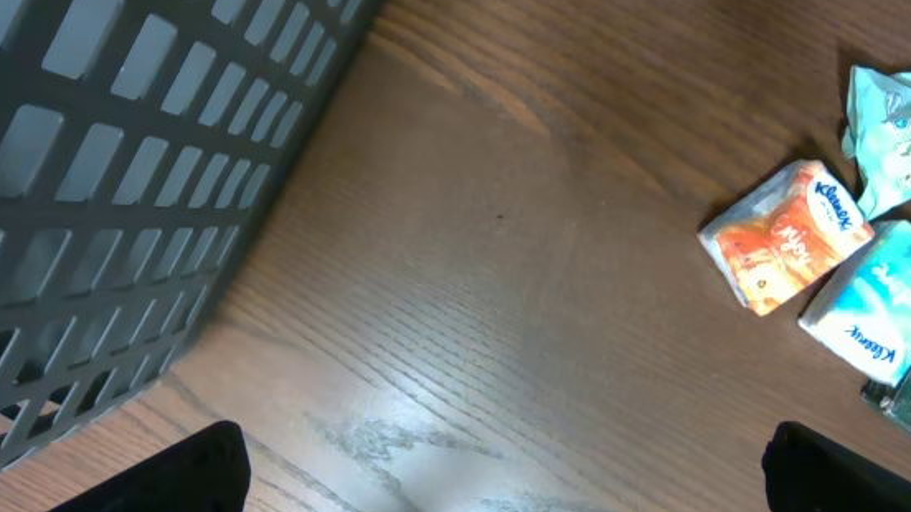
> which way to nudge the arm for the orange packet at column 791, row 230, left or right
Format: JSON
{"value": "right"}
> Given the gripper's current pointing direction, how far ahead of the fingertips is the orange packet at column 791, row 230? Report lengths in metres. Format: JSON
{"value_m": 0.182}
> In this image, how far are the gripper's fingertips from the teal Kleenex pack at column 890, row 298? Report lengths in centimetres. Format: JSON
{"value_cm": 26.9}
